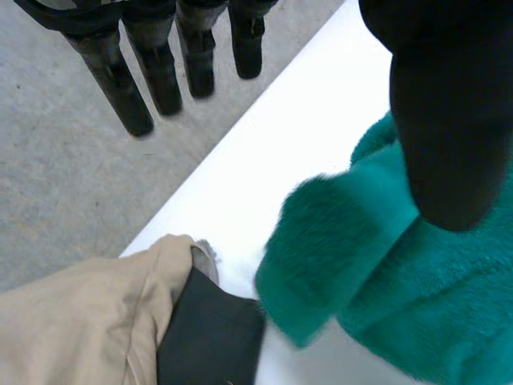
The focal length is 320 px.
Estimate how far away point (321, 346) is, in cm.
23.4
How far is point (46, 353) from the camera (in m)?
0.236
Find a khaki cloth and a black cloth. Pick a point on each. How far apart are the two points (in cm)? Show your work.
Khaki cloth: pixel (86, 325), depth ≈ 25.6 cm
Black cloth: pixel (211, 344), depth ≈ 25.9 cm
Difference in the image plane ≈ 10.4 cm
Depth difference = 25.9 − 25.6 = 0.3 cm
Distance = √(difference in the image plane² + depth difference²) = √(10.4² + 0.3²) = 10.4 cm
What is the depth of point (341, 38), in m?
0.667
